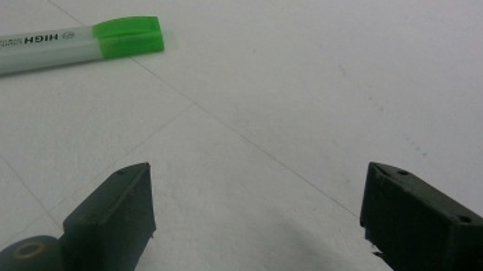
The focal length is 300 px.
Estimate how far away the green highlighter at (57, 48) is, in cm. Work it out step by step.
Real size ≈ 2.1 cm
Endpoints: (55, 31), (59, 65)
Size in the image = √((59 − 55)² + (65 − 31)²) = 34 px
Distance = focal length × real size / size in the image = 300 × 2.1 / 34 = 18.5 cm
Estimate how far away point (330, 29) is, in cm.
21.8
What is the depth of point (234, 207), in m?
0.140
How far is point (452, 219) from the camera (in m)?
0.064
